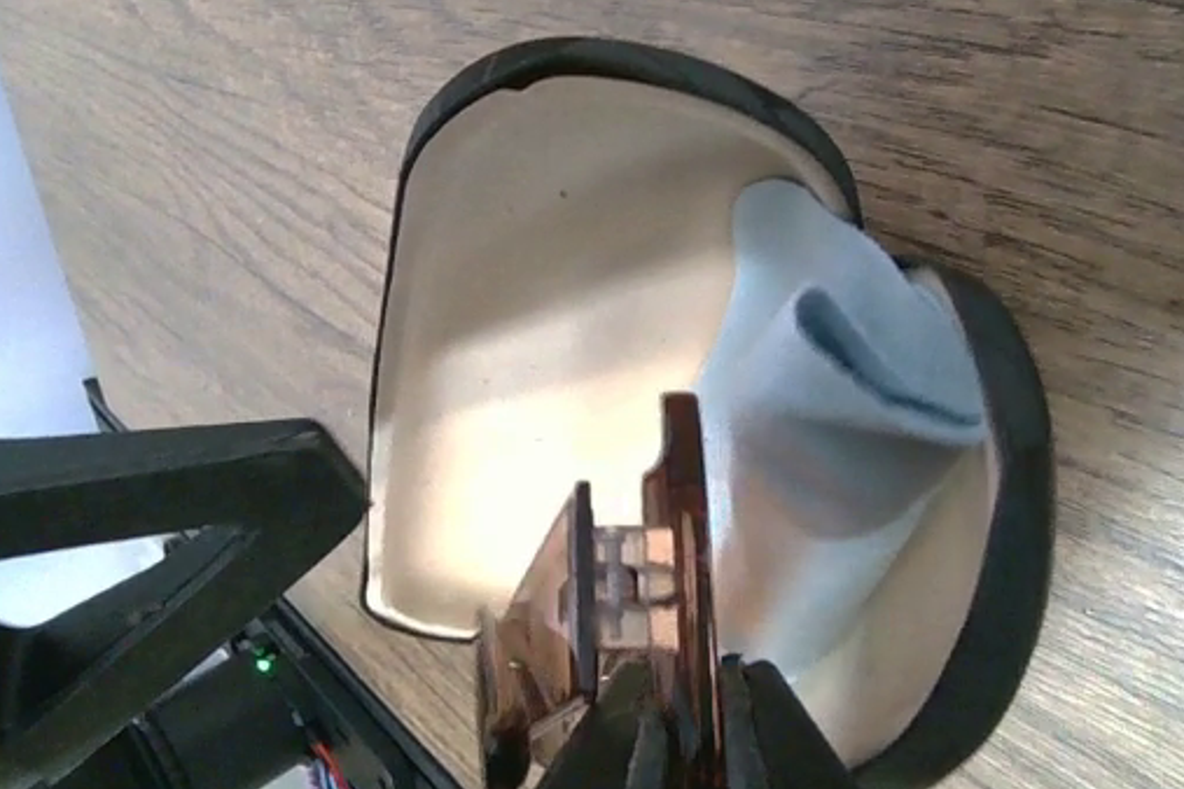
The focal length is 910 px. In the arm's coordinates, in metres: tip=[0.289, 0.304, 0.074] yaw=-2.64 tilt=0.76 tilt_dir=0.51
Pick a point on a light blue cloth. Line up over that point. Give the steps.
Light blue cloth: pixel (841, 402)
Spot straight below the gripper: (983, 488)
Error right in the image ≈ -0.001 m
Error up in the image ≈ 0.028 m
Image right, in the arm's axes = (cos(yaw), sin(yaw)) = (cos(-2.64), sin(-2.64)) = (-0.877, -0.481)
Image up, in the arm's axes = (-sin(yaw), cos(yaw)) = (0.481, -0.877)
Move = error right × image right + error up × image up = -0.001 × (-0.877, -0.481) + 0.028 × (0.481, -0.877) = (0.014, -0.024) m
New position = tip + move = (0.289, 0.304) + (0.014, -0.024) = (0.303, 0.280) m
Distance to move = √(0.014² + (-0.024)²) = 0.028 m
Lined up before moving (within 0.02 m)? 0.028 ≥ 0.02, so no
